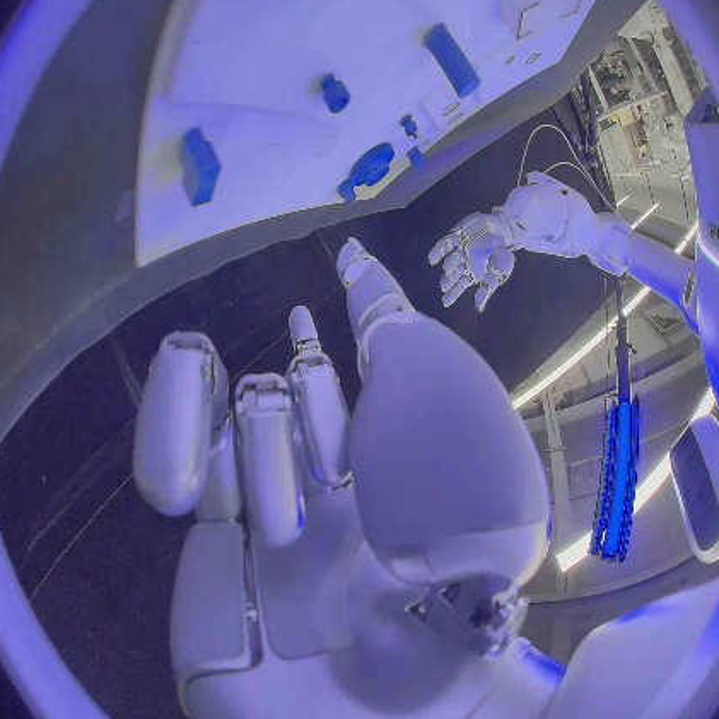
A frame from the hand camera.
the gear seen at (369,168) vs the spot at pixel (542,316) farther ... spot at pixel (542,316)
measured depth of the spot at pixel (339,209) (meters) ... 0.36
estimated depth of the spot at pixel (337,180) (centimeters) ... 24
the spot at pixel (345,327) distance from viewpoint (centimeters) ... 103
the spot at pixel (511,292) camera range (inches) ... 41
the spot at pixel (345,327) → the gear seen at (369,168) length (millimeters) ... 811
